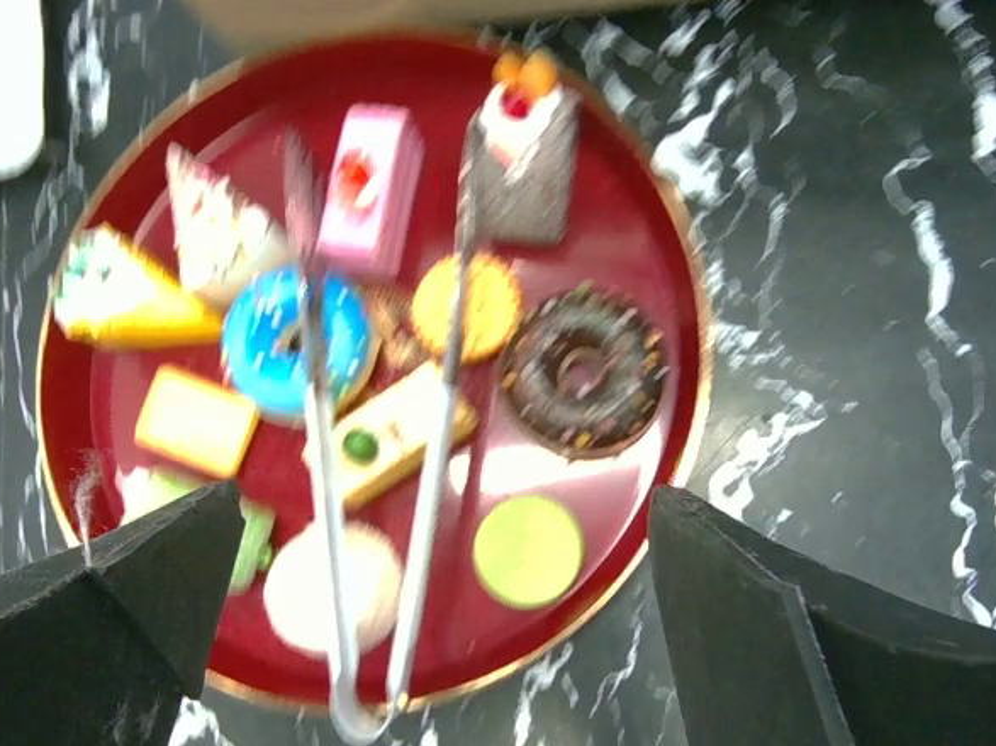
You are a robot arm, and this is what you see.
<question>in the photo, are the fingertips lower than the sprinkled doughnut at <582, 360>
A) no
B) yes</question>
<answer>B</answer>
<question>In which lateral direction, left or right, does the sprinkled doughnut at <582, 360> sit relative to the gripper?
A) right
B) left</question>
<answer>A</answer>
